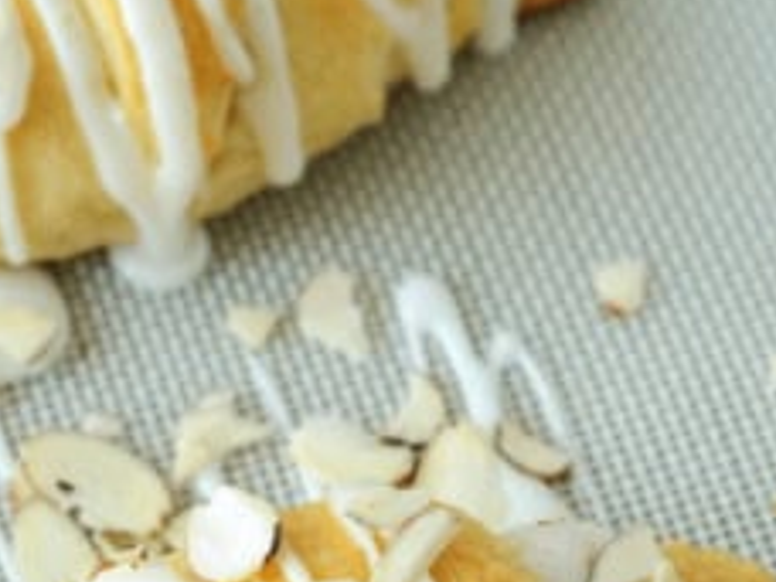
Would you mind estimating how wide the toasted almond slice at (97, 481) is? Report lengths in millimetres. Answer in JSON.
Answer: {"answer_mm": 10}
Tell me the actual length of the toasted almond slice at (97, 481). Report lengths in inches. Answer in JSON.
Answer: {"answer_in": 0.8}
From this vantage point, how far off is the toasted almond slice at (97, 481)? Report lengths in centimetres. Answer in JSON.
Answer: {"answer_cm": 55.4}
